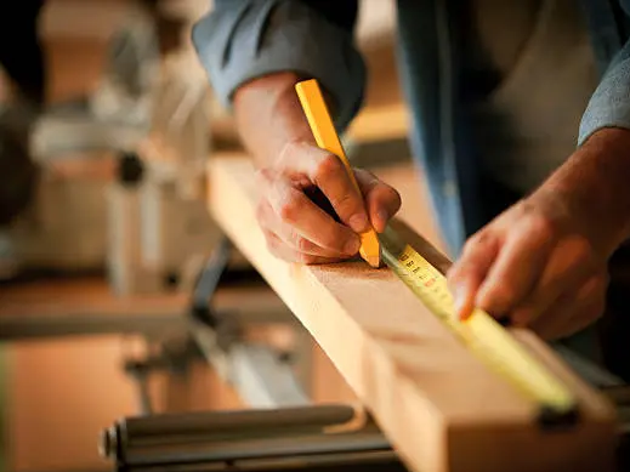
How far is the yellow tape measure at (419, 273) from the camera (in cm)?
97.7
